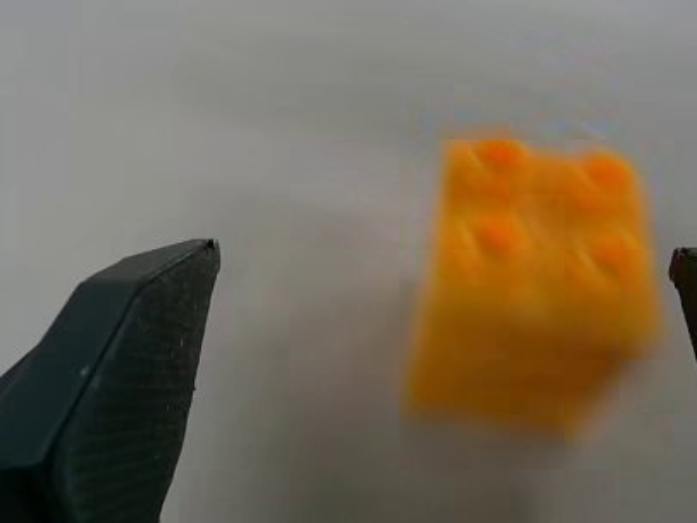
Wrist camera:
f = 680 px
Input: What's the depth to the spot at [475, 324], in cm? Roughly is fine. Don't use digits.
Output: Ten centimetres.
Input: Say whether the yellow-orange cube at [539, 284] is located less than 5.9 centimetres from the camera that shot this. Return a boolean.
Output: False
Input: Which is closer to where the photo was taken from, the spot at [630, 203] or the spot at [166, 422]?
Output: The spot at [166, 422].
